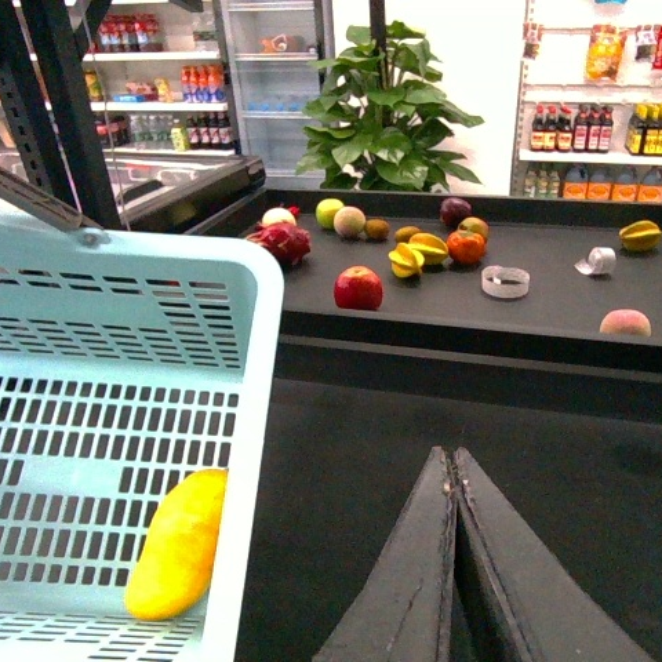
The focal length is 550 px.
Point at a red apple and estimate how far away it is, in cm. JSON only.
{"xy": [360, 287], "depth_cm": 103.1}
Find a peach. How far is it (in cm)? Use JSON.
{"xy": [624, 323], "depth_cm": 90.3}
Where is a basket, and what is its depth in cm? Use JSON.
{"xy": [86, 261], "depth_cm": 37.3}
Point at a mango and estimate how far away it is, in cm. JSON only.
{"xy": [177, 544], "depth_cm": 43.0}
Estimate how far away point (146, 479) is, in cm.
50.3
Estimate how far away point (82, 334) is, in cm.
47.4
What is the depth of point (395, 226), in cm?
146.1
